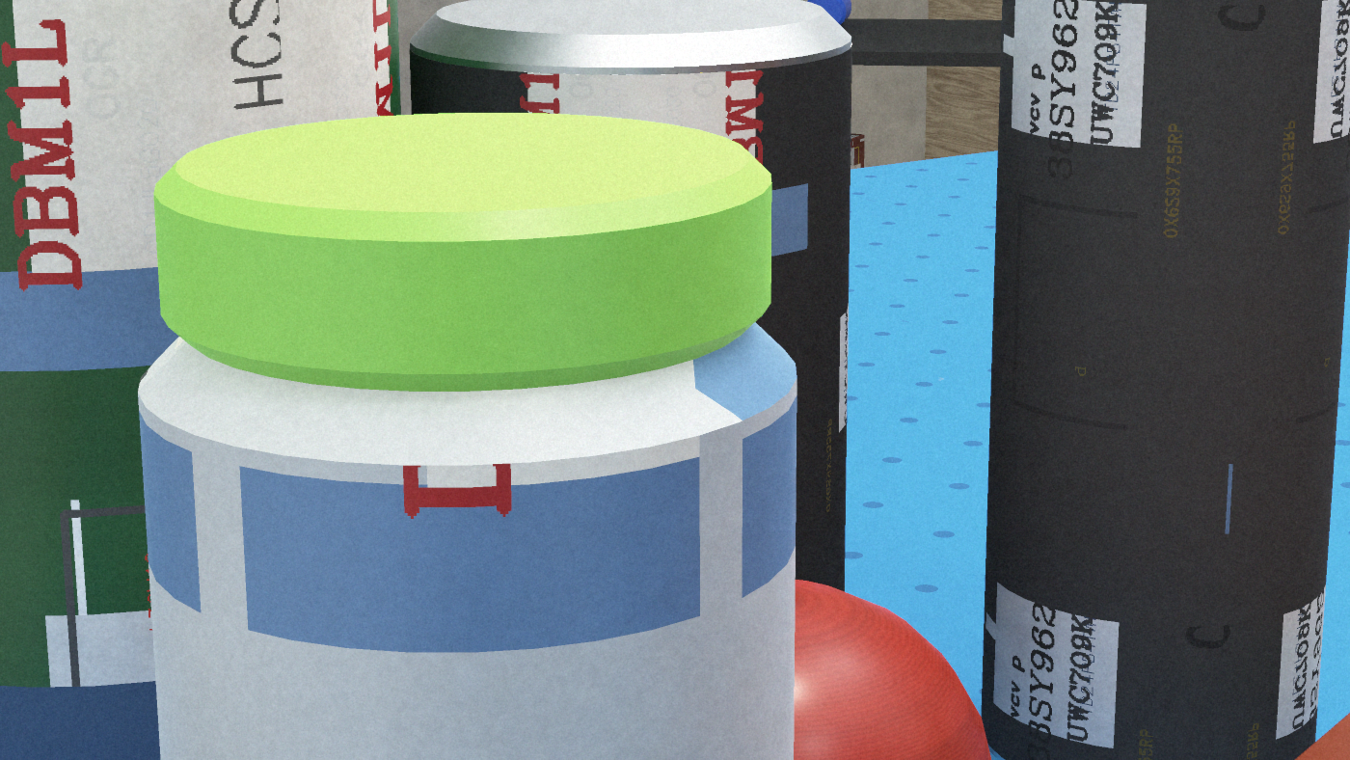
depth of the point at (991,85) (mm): 4407
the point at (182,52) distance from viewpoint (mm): 316
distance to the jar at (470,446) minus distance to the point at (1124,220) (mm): -155
